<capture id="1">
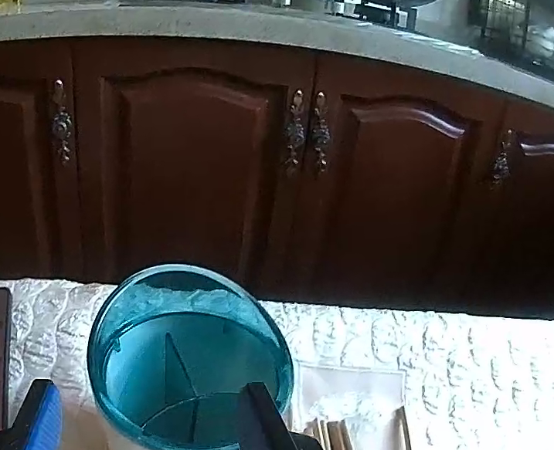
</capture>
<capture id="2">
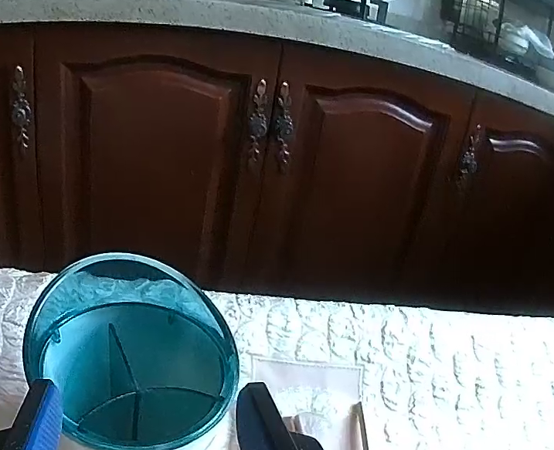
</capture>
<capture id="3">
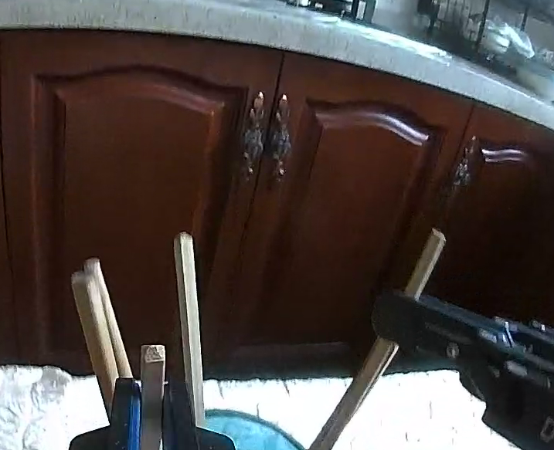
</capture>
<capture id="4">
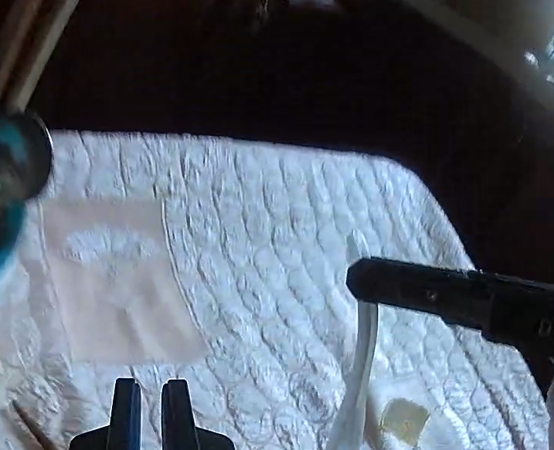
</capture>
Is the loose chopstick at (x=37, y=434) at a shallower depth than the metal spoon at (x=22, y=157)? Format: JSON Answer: {"result": false}
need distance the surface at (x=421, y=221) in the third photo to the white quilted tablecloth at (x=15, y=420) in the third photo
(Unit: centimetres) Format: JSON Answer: {"result_cm": 84.9}
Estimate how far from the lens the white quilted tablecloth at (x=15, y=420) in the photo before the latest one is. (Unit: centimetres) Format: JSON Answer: {"result_cm": 26.7}
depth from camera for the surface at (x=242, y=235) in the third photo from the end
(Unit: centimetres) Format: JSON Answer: {"result_cm": 91.9}
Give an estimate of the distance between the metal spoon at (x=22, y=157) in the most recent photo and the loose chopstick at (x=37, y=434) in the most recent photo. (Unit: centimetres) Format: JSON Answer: {"result_cm": 15.7}
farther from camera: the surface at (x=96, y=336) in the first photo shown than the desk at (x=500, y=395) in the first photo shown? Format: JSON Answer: {"result": false}
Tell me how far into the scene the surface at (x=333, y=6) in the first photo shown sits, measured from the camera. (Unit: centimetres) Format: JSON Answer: {"result_cm": 89.9}
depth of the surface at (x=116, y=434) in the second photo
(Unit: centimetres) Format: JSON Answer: {"result_cm": 23.4}
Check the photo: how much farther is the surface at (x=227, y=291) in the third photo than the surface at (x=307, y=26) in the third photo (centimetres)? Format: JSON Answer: {"result_cm": 24.2}
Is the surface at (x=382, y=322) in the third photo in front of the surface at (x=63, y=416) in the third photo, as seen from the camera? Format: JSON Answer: {"result": true}
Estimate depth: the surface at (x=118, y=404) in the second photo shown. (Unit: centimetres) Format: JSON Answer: {"result_cm": 24.3}
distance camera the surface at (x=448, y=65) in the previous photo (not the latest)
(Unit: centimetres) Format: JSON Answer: {"result_cm": 76.2}
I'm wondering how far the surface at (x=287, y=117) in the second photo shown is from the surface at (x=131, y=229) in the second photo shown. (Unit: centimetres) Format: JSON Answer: {"result_cm": 35.4}
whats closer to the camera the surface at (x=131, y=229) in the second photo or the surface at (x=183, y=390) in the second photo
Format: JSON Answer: {"result": "surface at (x=183, y=390) in the second photo"}
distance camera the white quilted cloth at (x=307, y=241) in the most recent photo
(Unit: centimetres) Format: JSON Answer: {"result_cm": 46.4}
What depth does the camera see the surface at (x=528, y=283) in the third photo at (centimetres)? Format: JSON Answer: {"result_cm": 120.5}
